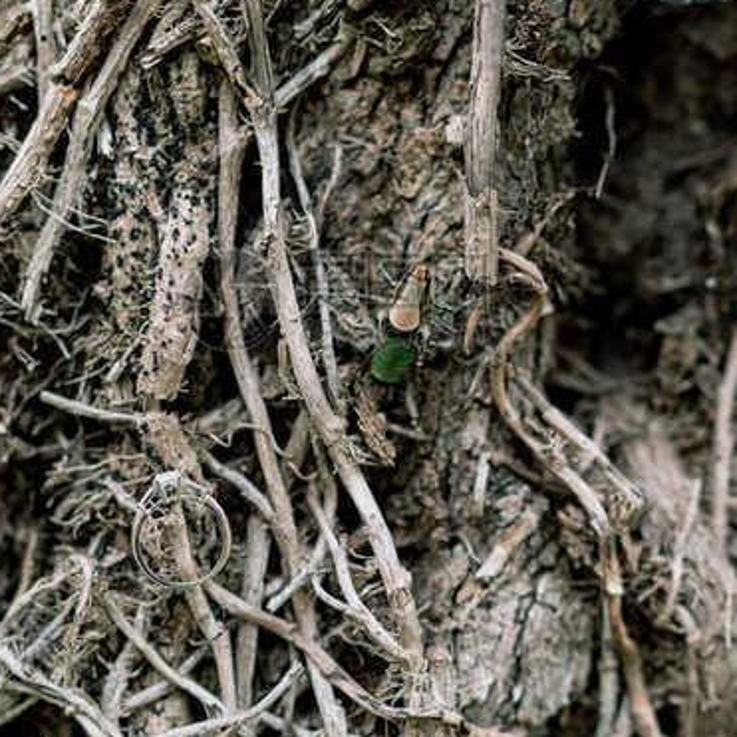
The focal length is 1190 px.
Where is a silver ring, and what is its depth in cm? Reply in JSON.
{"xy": [163, 521], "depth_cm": 20.0}
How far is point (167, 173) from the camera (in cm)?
20.6
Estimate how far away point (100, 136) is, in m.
0.208
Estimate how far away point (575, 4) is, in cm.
21.1
